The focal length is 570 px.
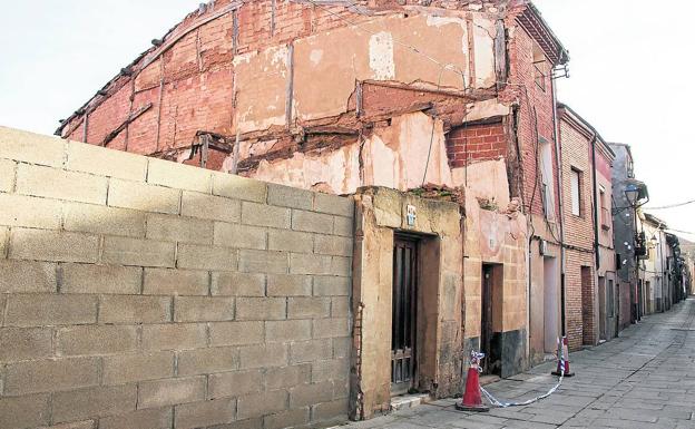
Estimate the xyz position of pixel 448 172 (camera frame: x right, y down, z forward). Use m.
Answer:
(1.87, -0.78, 10.48)

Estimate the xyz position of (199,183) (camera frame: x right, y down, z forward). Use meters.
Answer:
(-1.25, -0.26, 4.78)

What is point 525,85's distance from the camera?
1091 cm

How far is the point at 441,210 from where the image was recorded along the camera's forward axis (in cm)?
783

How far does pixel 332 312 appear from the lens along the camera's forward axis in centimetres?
605

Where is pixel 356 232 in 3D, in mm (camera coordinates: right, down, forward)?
(106, 200, 6359)

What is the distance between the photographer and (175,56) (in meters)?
15.3

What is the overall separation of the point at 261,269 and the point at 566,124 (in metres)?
11.4

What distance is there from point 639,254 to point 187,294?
23.9 metres

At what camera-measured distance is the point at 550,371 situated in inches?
409

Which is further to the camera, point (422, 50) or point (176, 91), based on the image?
point (176, 91)

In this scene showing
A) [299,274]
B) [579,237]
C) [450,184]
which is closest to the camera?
[299,274]

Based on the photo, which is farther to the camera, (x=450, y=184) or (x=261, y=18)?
(x=261, y=18)

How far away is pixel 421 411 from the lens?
6.79 meters

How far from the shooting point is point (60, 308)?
3.77 metres

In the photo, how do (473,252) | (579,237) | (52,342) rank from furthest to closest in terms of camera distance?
(579,237)
(473,252)
(52,342)

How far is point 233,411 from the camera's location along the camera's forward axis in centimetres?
489

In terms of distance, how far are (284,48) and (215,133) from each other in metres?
2.68

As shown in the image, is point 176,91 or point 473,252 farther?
point 176,91

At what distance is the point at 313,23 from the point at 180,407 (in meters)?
10.1

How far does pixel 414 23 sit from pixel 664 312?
33.2 metres

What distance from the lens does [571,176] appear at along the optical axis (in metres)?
14.9

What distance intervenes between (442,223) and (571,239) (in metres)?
7.52
